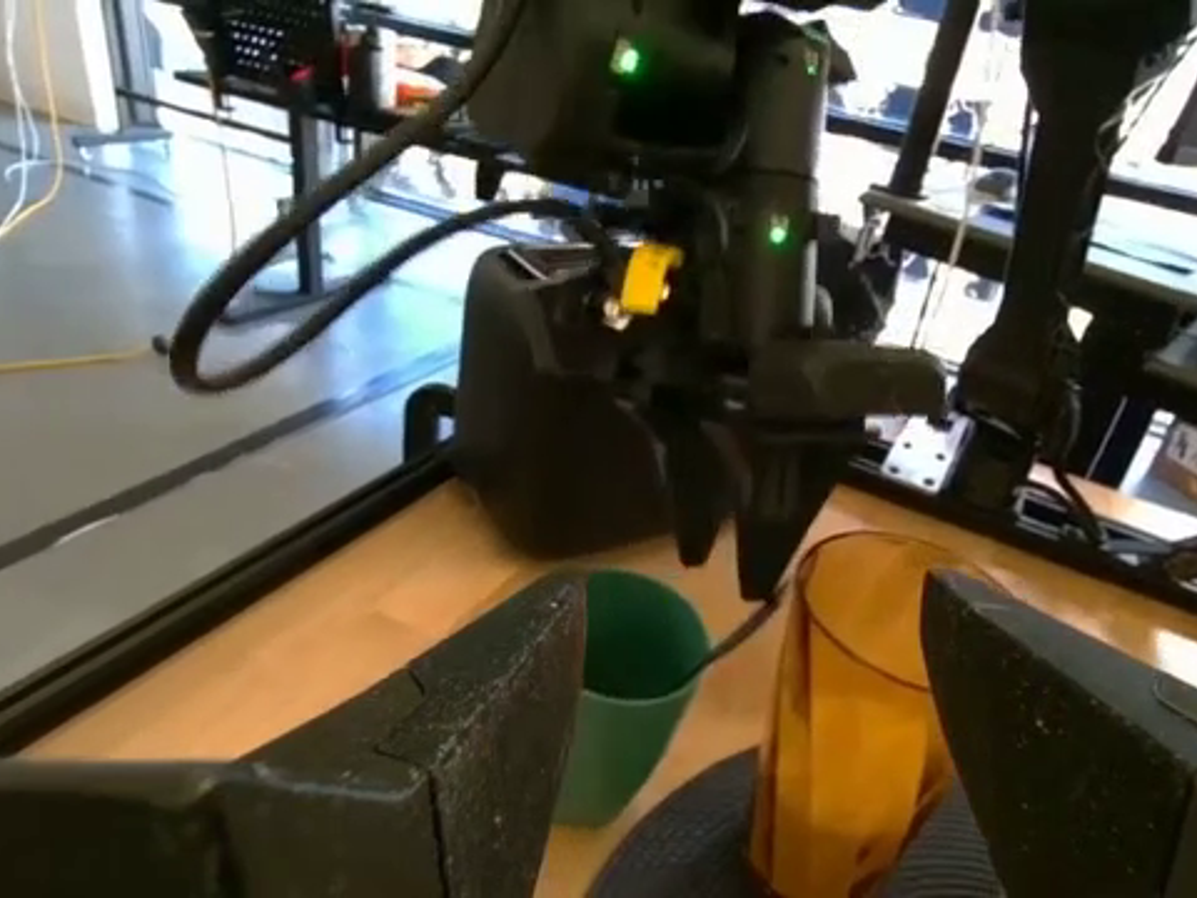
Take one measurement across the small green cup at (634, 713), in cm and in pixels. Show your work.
Physical span ≈ 10.7 cm
Opposite edges: (620, 812), (653, 580)
Span in pixels = √((653 - 620)² + (812 - 580)²) = 234 px
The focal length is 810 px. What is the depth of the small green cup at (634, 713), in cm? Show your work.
Distance from the camera = focal length · physical span / span in pixels = 810 · 10.7 / 234 = 37.0 cm
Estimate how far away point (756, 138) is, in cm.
27.4
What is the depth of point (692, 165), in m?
0.272
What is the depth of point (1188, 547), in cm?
60.0
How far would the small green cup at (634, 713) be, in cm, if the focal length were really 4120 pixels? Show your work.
Distance from the camera = focal length · physical span / span in pixels = 4120 · 10.7 / 234 = 188.4 cm
